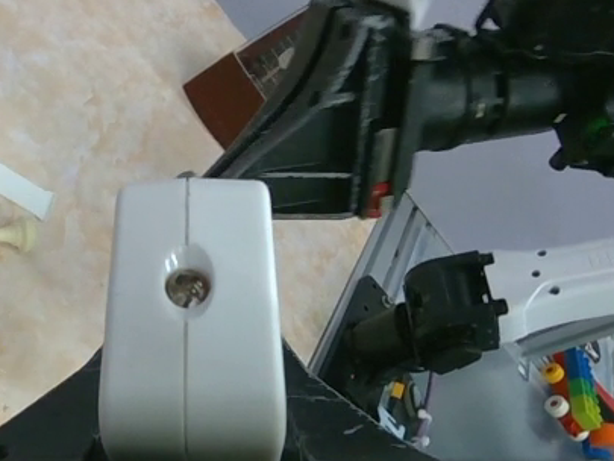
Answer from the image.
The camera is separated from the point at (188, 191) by 8 cm.
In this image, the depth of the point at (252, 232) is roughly 8 cm.
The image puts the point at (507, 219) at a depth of 89 cm.
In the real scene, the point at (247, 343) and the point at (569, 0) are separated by 29 cm, point to point.
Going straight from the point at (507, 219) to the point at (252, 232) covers 85 cm.
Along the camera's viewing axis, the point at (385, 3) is 31 cm out.
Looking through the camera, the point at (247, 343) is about 8 cm away.
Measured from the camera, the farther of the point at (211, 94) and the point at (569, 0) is the point at (211, 94).
